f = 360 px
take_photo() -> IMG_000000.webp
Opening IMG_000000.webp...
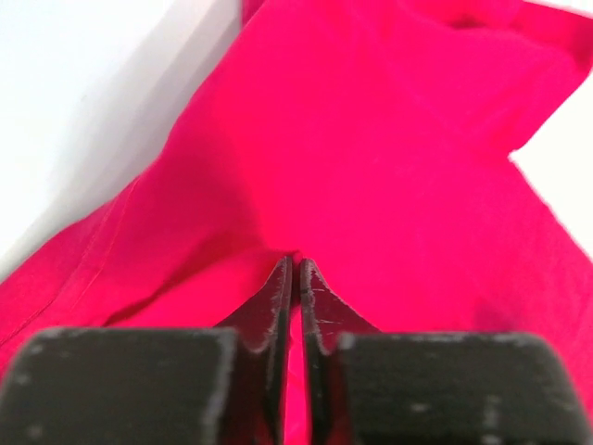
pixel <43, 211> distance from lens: 152 mm.
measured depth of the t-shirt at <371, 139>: 221 mm.
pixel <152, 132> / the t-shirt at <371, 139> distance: 125 mm.
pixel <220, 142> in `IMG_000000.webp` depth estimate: 169 mm.
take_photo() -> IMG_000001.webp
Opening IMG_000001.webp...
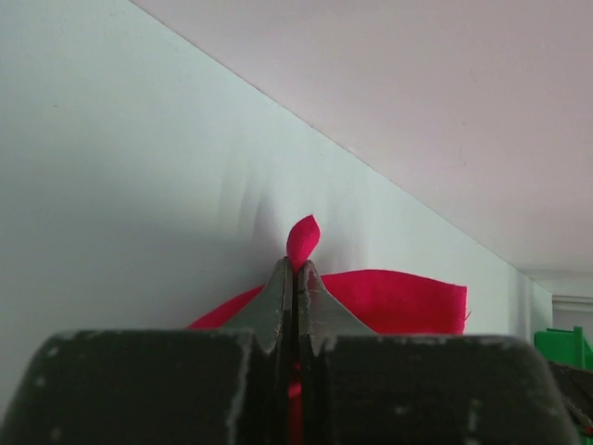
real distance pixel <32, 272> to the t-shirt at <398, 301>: 118 mm.
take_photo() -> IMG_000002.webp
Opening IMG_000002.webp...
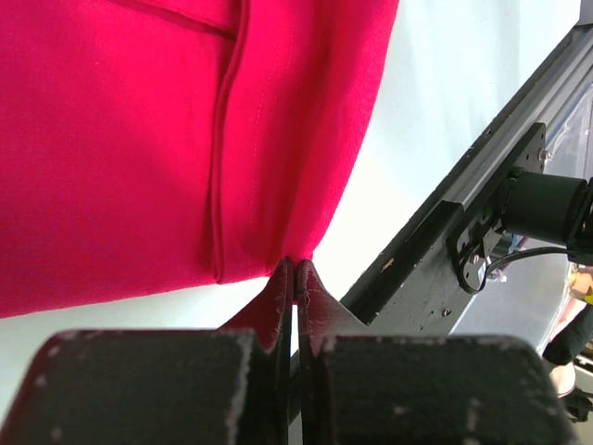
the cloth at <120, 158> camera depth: 125 mm.
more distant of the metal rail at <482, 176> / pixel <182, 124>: The metal rail at <482, 176>.
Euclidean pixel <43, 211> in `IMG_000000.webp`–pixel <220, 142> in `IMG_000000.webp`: 81 mm.
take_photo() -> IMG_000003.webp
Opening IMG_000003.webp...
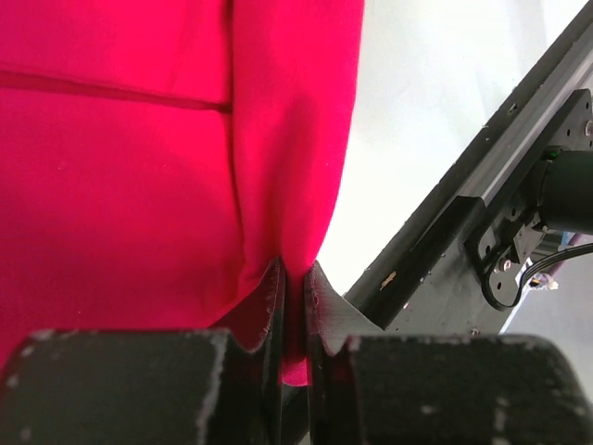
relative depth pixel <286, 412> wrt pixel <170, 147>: -59 mm.
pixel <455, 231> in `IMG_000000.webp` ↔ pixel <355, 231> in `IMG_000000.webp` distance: 95 mm.
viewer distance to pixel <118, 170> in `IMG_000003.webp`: 119 mm.
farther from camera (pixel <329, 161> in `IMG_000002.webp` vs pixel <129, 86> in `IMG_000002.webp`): Pixel <329, 161> in `IMG_000002.webp`.
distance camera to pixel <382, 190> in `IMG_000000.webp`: 235 mm.
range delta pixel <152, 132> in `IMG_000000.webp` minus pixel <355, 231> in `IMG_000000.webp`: -62 mm.
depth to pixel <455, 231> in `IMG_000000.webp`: 275 mm.
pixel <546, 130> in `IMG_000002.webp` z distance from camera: 428 mm.
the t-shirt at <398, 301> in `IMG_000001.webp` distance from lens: 141 mm.
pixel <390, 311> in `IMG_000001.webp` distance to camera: 140 mm.
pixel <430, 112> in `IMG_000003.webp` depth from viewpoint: 213 mm.
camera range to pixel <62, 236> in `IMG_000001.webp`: 90 mm.
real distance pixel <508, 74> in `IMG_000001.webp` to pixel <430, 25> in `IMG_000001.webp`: 34 mm.
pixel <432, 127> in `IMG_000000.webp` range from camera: 241 mm.
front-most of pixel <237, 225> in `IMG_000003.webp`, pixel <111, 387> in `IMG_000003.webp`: Pixel <111, 387> in `IMG_000003.webp`.
